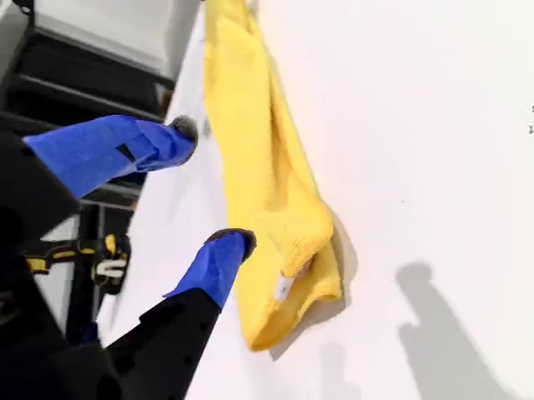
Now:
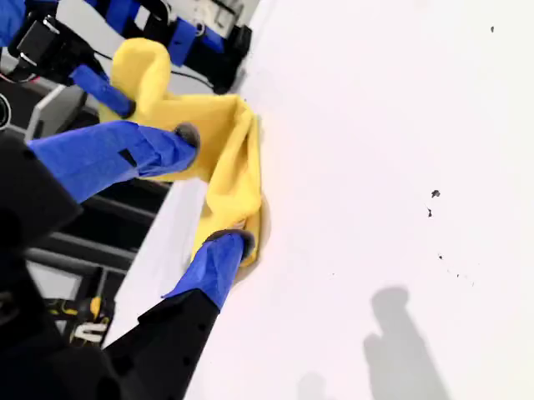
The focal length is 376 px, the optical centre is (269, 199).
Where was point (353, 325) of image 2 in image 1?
[429, 250]
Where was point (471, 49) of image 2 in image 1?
out of view
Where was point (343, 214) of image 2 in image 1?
[401, 138]
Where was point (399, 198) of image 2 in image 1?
[473, 117]
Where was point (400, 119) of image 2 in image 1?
[465, 26]
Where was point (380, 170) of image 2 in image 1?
[444, 86]
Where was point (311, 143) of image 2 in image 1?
[347, 61]
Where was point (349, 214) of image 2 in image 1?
[409, 138]
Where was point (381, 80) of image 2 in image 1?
out of view
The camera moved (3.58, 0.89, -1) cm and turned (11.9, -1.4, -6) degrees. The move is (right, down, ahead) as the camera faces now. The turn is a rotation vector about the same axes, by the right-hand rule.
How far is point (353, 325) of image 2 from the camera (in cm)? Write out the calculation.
Match in image 1: (429, 250)
Lens distortion: small
Without the rotation = (429, 250) rotated by (-11.9, 1.4, 6) degrees = (439, 353)
Disparity in x = 439 - 353 = 86 px
Pixels from centre = 439 - 269 = 170 px
Depth = (focal length · move right - pixels from centre · move ahead) / disparity = (376 · 3.58 - 170 · (-1)) / 86 = (1346.08 - (-170)) / 86 = 1516.08 / 86 = 17.6 cm
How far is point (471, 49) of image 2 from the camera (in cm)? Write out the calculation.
Match in image 1: out of view, so can't triangulate
Depth ≈ 17.6 cm
